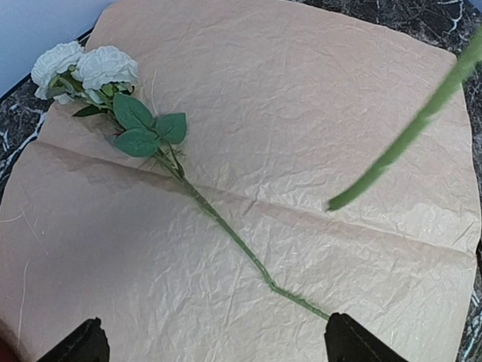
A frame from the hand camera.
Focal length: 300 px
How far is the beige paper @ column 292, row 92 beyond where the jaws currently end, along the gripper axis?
0.265 metres

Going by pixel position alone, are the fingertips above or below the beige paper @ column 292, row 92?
Below

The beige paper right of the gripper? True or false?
True

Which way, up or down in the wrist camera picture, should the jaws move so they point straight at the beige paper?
Up

